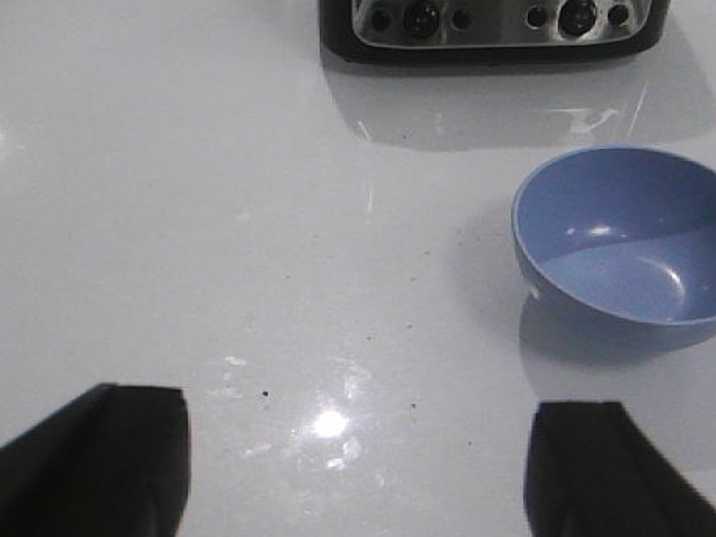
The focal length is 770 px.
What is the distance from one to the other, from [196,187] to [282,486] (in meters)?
0.232

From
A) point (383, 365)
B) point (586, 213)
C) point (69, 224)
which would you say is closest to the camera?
point (383, 365)

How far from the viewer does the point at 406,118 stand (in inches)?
22.31

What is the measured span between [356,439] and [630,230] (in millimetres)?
214

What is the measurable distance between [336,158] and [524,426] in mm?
239

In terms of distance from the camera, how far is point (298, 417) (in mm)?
395

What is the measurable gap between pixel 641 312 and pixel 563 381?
0.069 metres

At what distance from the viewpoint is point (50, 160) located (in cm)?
54.4

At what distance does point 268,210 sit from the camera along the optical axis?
1.648ft

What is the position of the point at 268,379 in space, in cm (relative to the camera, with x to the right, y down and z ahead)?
(-4.8, 5.9, 41.1)

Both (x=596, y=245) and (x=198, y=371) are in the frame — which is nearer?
(x=198, y=371)

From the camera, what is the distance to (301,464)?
1.237 ft

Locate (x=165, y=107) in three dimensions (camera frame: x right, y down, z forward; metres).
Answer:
(-0.146, -0.122, 0.584)

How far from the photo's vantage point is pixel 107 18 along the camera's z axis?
677 millimetres

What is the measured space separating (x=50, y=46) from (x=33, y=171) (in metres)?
0.165

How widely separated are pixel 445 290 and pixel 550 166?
3.70 inches

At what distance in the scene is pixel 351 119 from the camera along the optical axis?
0.569 m

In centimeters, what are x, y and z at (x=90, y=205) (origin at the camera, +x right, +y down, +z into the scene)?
(-17.7, -4.1, 51.1)

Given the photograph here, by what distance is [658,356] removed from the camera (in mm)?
417

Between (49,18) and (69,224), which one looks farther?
(49,18)

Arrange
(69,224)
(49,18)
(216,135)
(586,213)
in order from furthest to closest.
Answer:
(49,18)
(216,135)
(69,224)
(586,213)

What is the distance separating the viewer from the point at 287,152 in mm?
544

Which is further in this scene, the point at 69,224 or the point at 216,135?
the point at 216,135
